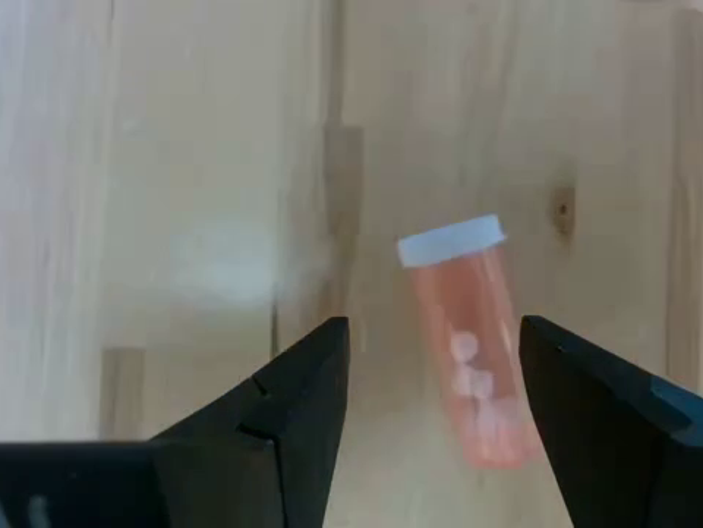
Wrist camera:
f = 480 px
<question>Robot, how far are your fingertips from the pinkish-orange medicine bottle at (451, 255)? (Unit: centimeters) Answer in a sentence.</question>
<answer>From the end effector fingertips to the pinkish-orange medicine bottle at (451, 255) it is 3.1 cm.</answer>
